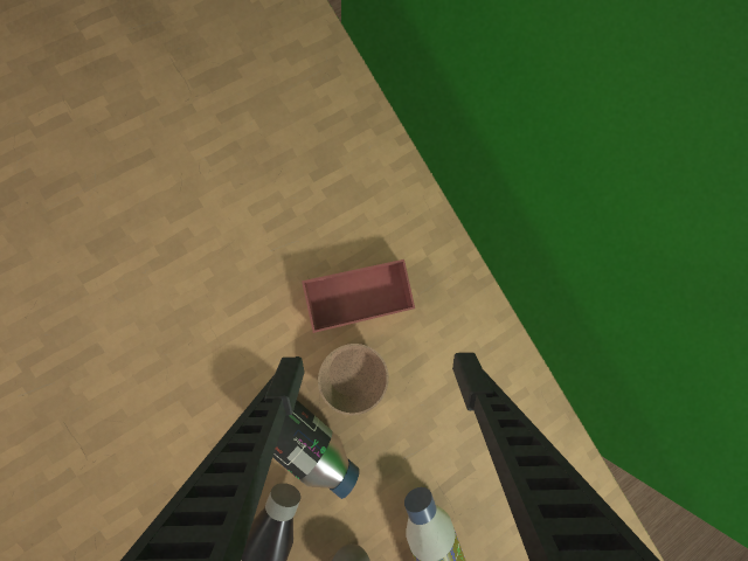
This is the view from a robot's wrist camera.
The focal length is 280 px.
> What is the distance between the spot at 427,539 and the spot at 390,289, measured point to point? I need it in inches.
9.6
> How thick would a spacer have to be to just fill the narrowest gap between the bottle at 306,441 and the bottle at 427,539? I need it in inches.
2.4
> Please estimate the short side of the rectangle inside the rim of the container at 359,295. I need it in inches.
1.9
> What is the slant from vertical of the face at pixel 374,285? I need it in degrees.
90
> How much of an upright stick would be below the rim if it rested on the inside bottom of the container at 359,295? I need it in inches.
0.9
